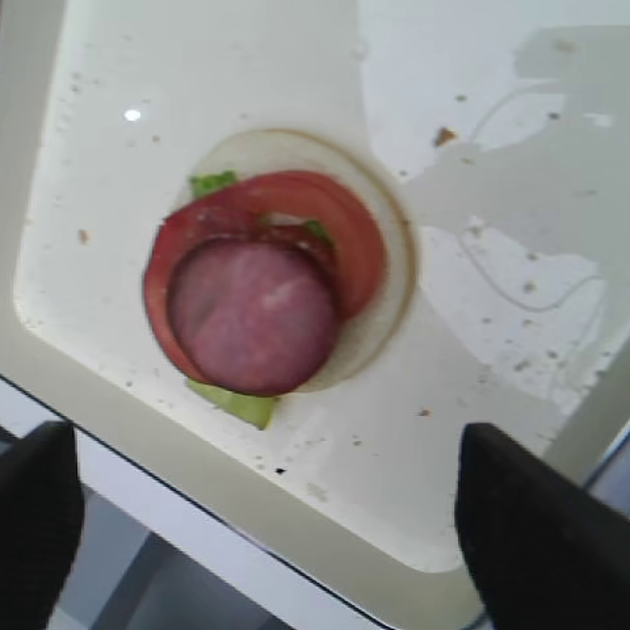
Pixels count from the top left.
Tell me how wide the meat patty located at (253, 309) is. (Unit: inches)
2.4 in
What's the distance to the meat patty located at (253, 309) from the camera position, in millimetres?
Maybe 207 mm.
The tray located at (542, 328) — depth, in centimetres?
Roughly 20.8 cm from the viewpoint.
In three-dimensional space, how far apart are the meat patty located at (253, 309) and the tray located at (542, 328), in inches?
It's about 3.7 in.
